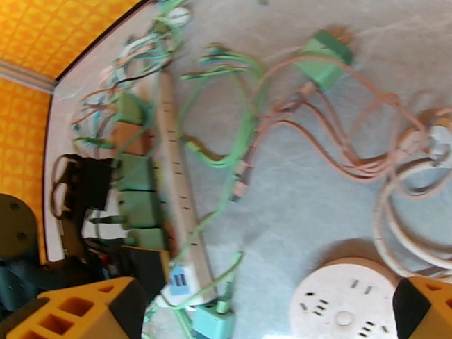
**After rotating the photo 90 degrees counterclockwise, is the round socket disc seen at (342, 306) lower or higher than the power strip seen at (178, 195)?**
Higher.

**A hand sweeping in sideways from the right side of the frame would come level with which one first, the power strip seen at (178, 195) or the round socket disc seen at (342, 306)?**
The round socket disc.

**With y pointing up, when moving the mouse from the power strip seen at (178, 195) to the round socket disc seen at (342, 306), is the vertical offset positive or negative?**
Negative.

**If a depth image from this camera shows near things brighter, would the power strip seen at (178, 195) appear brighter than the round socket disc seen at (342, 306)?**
No.

